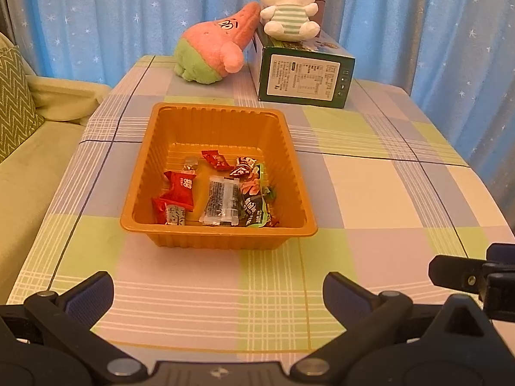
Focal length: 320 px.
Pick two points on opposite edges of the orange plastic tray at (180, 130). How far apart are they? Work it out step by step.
Actual size ≈ 21.3 cm
Opposite edges: (133, 172), (303, 182)
Size in the image = √((303 - 133)² + (182 - 172)²) = 170 px
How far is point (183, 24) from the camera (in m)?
0.947
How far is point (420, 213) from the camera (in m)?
0.460
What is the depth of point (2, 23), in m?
1.068
